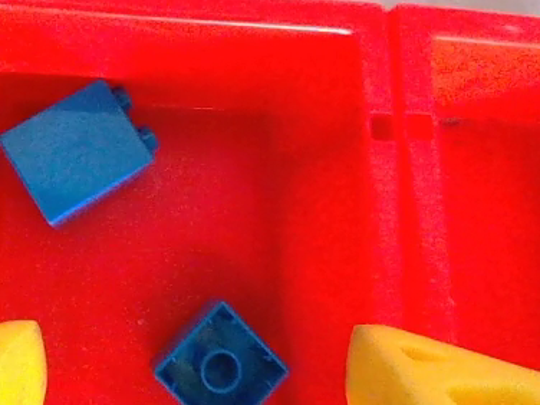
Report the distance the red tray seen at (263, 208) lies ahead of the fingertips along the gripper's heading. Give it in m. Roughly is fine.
0.11 m from the fingertips.
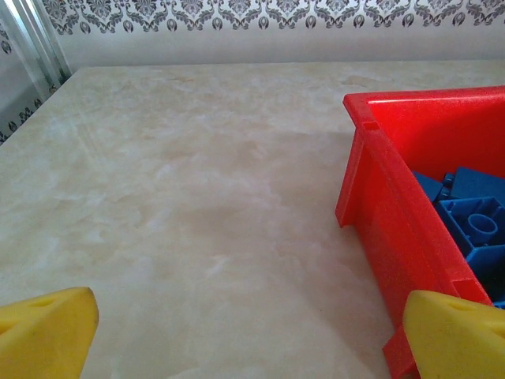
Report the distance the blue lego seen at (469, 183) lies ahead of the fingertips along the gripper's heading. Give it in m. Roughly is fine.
0.10 m from the fingertips.
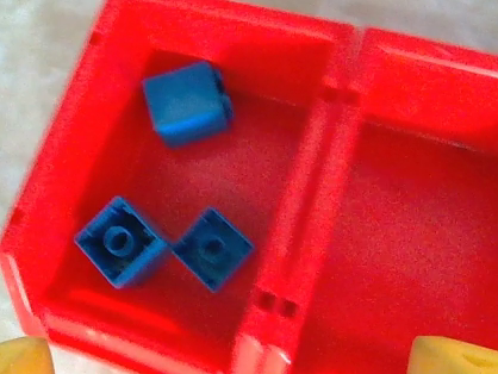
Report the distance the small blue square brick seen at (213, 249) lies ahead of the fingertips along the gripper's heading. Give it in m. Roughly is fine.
0.14 m from the fingertips.
